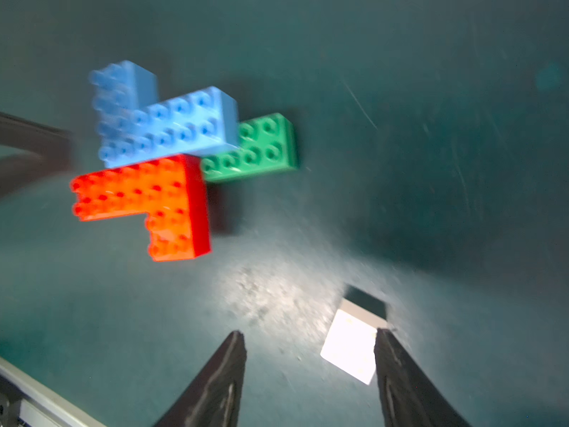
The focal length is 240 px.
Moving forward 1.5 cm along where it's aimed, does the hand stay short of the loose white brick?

yes

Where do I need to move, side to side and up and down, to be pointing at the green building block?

Lining up the fingers on the green building block means moving them 3.0 cm to the left and 5.2 cm up.

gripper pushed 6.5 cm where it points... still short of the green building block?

yes

